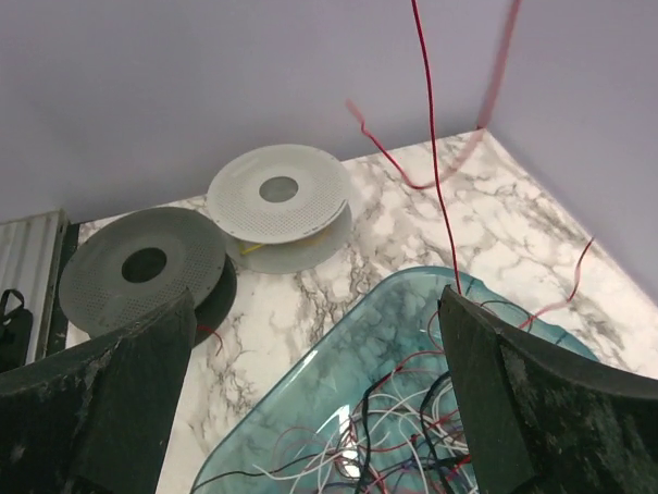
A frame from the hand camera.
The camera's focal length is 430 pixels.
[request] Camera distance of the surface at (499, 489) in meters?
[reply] approx. 0.097 m
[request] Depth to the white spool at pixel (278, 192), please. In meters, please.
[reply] approx. 0.600 m
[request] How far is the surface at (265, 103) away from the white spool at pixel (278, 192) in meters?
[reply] approx. 0.153 m
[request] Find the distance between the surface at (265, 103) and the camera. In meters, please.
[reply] approx. 0.652 m
